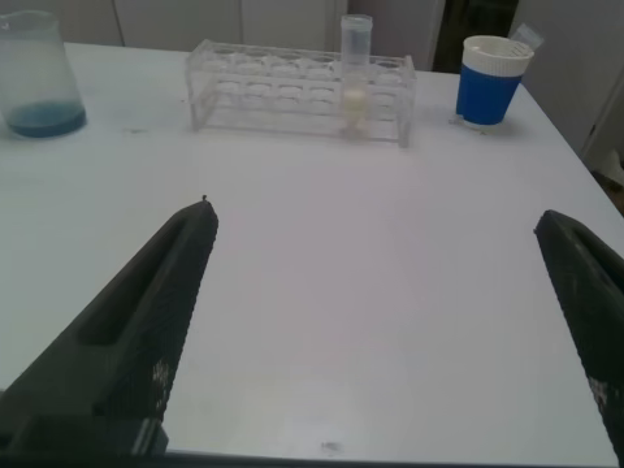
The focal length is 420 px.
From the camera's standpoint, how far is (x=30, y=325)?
0.907ft

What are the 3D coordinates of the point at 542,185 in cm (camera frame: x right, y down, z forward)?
(23.4, -5.0, 41.1)

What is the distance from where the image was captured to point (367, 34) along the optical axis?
0.43 metres

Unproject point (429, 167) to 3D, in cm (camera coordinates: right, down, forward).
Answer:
(12.3, -7.0, 43.2)

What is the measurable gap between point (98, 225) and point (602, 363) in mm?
358

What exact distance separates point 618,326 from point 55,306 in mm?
314

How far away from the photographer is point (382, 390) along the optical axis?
0.24m

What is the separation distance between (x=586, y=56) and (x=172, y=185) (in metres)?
1.51

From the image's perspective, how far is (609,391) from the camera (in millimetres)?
77

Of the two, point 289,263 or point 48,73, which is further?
point 48,73

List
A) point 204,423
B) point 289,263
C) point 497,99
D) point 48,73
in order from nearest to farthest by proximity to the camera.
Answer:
point 204,423 < point 289,263 < point 48,73 < point 497,99

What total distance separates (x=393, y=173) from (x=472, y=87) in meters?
0.16

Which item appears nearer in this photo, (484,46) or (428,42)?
(484,46)

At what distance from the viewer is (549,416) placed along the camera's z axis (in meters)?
0.23

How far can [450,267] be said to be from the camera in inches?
12.70

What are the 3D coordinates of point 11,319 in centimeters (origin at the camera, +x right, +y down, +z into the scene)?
(-19.2, 5.4, 28.1)

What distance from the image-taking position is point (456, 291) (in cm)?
30.2

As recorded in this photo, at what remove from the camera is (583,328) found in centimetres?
8.7

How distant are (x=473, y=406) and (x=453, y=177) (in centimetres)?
24.5

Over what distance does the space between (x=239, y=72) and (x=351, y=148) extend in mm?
145

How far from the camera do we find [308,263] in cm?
32.3

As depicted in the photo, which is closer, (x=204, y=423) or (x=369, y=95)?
(x=204, y=423)

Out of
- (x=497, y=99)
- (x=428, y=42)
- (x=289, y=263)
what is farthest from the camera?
(x=428, y=42)
